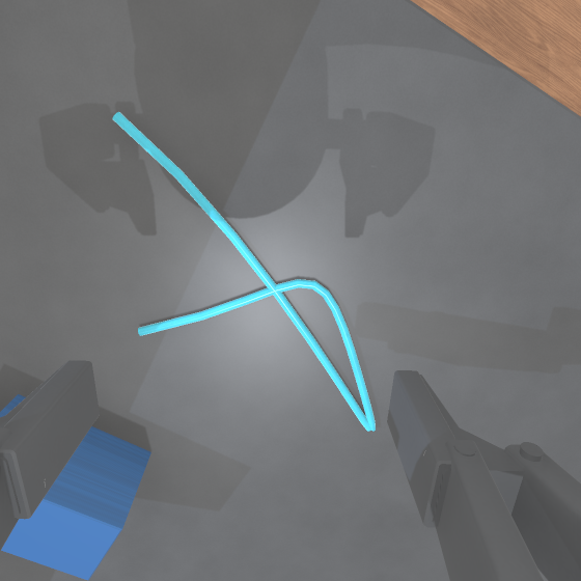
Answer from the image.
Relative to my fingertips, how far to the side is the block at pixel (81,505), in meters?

Left: 0.086 m

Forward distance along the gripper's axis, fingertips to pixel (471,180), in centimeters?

Approximately 10.2 cm

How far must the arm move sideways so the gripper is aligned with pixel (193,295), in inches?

Left: 1.4 in

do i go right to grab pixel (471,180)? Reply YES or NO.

YES

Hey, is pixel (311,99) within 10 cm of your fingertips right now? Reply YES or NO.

NO

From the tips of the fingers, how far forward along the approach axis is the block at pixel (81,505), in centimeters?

Approximately 4.1 cm

